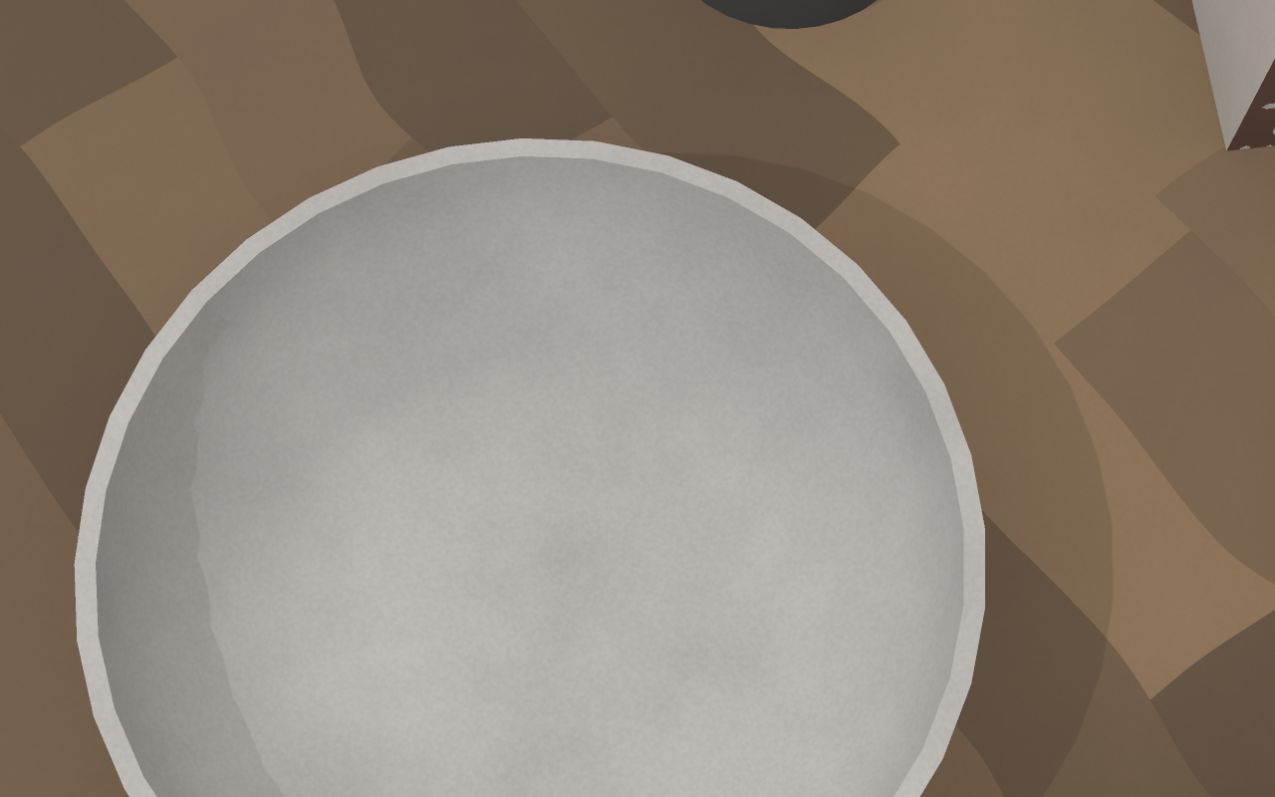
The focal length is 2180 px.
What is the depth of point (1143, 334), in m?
0.353
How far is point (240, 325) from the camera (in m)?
0.329
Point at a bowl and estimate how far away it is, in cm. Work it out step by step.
Location: (532, 502)
Edges: (93, 467), (973, 467)
Apparent span = 973 − 93 = 880 px
Real span ≈ 12.6 cm
Distance = focal length × real span ÷ apparent span = 2180 × 12.6 ÷ 880 = 31.2 cm
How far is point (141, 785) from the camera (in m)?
0.297
